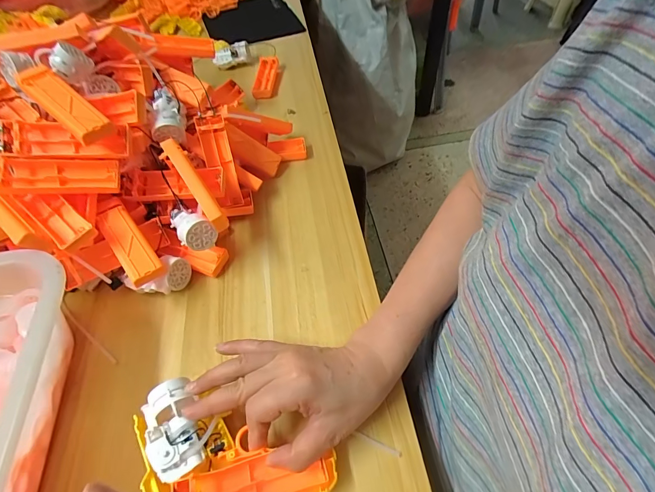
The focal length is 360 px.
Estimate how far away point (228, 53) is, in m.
0.671
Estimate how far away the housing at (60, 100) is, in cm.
35.1
